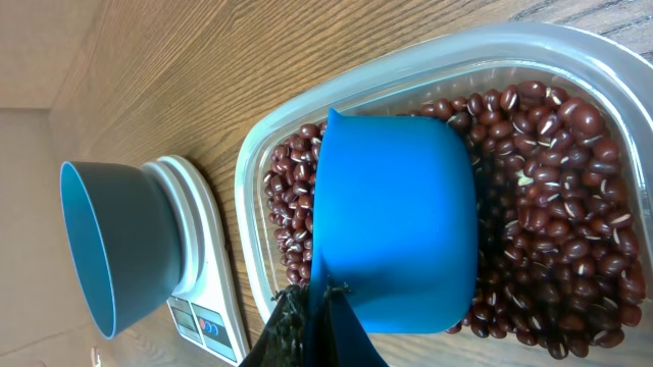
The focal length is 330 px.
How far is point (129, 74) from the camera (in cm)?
44.0
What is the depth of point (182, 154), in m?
0.36
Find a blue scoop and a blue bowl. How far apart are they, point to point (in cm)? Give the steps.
Blue scoop: at (395, 233), depth ≈ 9.0 cm
Blue bowl: at (118, 218), depth ≈ 25.8 cm
Gap in the image plane ≈ 18.1 cm
Depth gap = 25.8 − 9.0 = 16.8 cm
Distance = √(gap in the image plane² + depth gap²) = √(18.1² + 16.8²) = 24.7 cm
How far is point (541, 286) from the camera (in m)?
0.11
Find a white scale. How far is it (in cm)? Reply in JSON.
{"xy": [202, 305], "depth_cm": 34.1}
